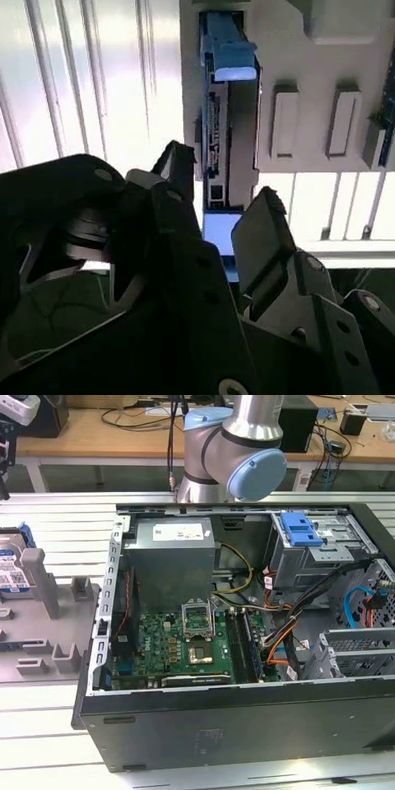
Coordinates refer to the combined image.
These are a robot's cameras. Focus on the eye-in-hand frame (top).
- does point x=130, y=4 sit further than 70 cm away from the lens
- no
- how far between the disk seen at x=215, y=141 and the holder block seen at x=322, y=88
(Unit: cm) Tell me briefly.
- Approximately 17.0 cm.
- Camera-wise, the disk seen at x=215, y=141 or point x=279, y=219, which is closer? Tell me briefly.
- Should be point x=279, y=219.
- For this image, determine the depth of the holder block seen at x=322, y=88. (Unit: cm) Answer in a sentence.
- I'd say 32.6 cm.
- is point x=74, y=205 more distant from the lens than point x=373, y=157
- no
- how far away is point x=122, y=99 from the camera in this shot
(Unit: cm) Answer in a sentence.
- That's 34.3 cm.
